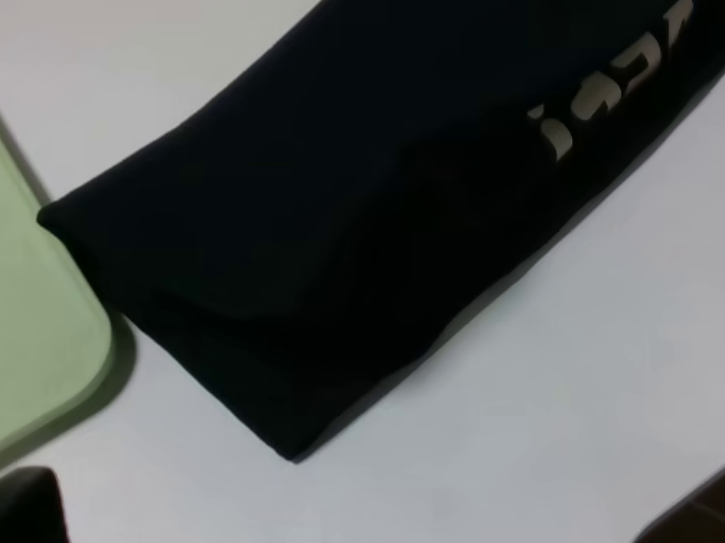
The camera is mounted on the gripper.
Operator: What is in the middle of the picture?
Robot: It is a piece of black fabric lying flat.
Operator: How far is the pale lettering at (590, 98) from the surface at (372, 389)? Measure in centimetres. Reply in plain English.
Robot: Straight-line distance, the pale lettering at (590, 98) to the surface at (372, 389): 18.1 cm.
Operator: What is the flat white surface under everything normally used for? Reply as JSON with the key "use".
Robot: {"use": "putting things on"}
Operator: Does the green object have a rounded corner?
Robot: Yes, the green object has a rounded corner.
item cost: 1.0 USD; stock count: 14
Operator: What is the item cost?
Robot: The item cost is 1.0 USD.
Operator: What distance separates the surface at (189, 412) from the camera? Measure in centimetres. Answer in a sentence.
Robot: The estimated depth of the surface at (189, 412) from the camera is 39.1 cm.
